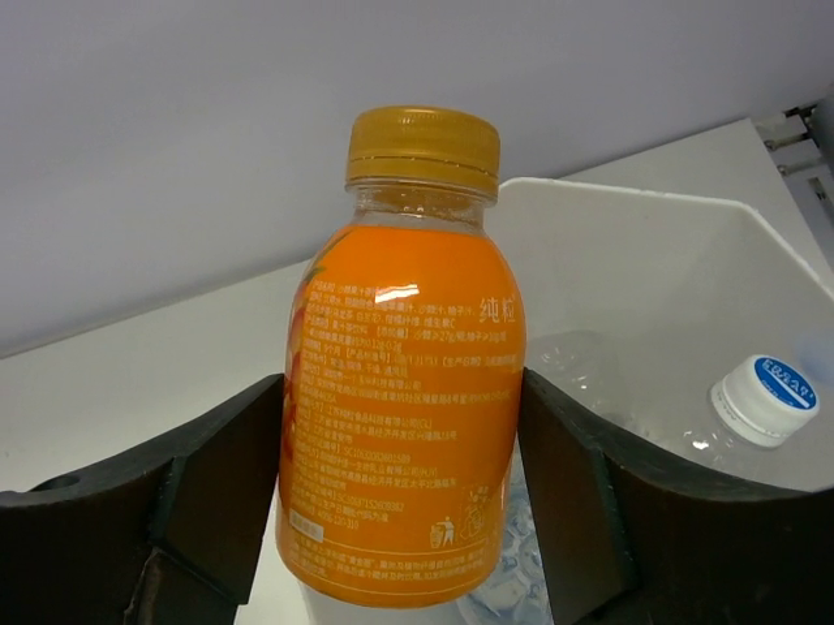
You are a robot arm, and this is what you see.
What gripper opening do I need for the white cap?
3.2 centimetres, roughly.

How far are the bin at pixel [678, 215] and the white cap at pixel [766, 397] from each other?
Roughly 7.6 centimetres in a straight line.

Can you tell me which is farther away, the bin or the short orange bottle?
It's the bin.

